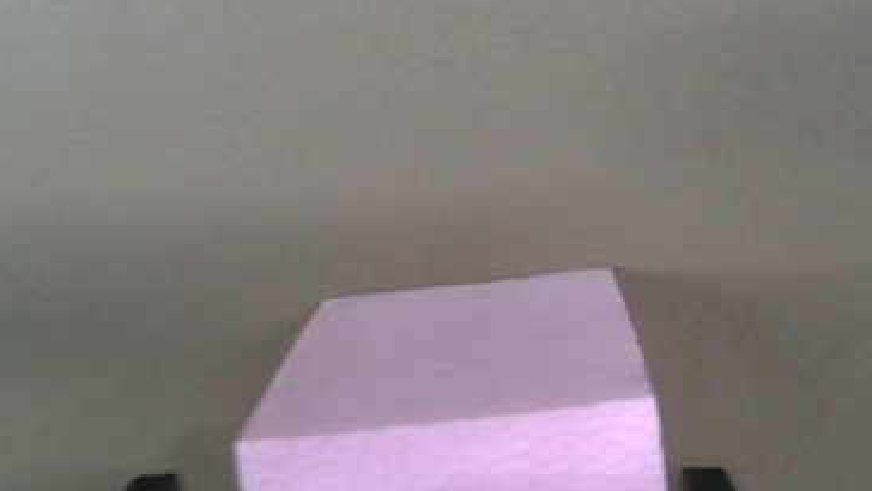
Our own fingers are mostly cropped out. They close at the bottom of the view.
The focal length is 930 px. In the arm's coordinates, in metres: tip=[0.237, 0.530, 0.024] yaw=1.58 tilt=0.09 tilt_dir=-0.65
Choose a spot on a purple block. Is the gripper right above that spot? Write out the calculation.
Purple block: at (451, 470)
Where the gripper would land: (436, 489)
Error right in the image ≈ 0.006 m
Error up in the image ≈ 0.025 m
Image right, in the arm's axes = (cos(yaw), sin(yaw)) = (cos(1.58), sin(1.58)) = (-0.009, 1.000)
Image up, in the arm's axes = (-sin(yaw), cos(yaw)) = (-1.000, -0.009)
Move = error right × image right + error up × image up = 0.006 × (-0.009, 1.000) + 0.025 × (-1.000, -0.009) = (-0.025, 0.006) m
New position = tip + move = (0.237, 0.530) + (-0.025, 0.006) = (0.212, 0.536) m
Length of the move = √((-0.025)² + 0.006²) = 0.026 m
Lined up (within 0.02 m)? 0.026 ≥ 0.02, so no
